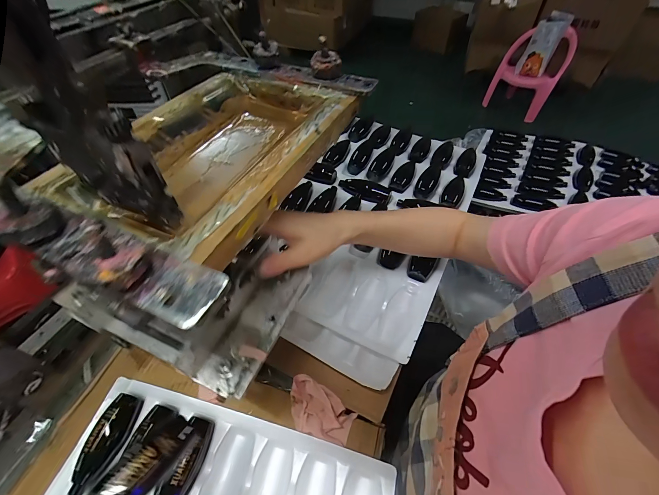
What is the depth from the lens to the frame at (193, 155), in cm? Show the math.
Edges: (26, 186), (359, 98)
Physical size across the view ≈ 30.1 cm
Apparent size = √((359 − 26)² + (186 − 98)²) = 344 px
Focal length ≈ 310 px
Distance = focal length × physical size / apparent size = 310 × 30.1 / 344 = 27.1 cm
